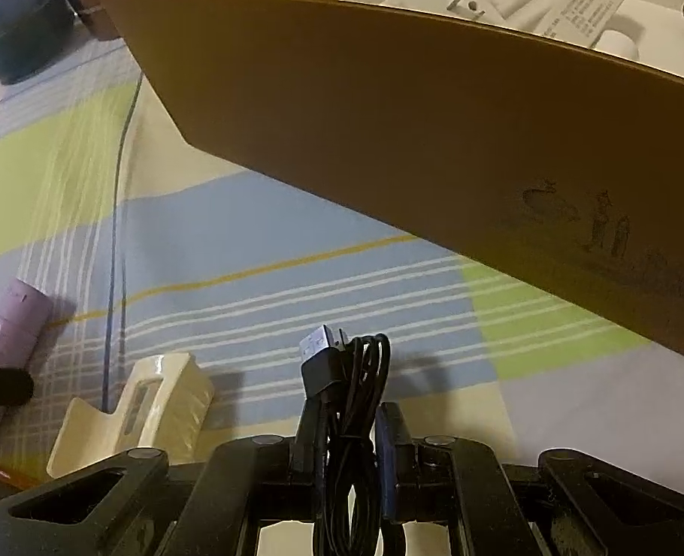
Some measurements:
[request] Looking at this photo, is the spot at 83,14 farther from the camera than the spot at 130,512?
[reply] Yes.
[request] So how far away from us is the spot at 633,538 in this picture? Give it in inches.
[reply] 2.4in, roughly.
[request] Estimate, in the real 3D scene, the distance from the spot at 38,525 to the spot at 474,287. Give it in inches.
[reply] ~7.6in
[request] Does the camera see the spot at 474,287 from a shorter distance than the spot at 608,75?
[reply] No.
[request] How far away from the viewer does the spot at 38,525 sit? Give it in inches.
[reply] That's 2.4in.
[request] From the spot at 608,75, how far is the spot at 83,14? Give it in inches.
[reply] That's roughly 19.3in.
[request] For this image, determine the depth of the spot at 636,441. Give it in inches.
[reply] Maybe 6.9in.
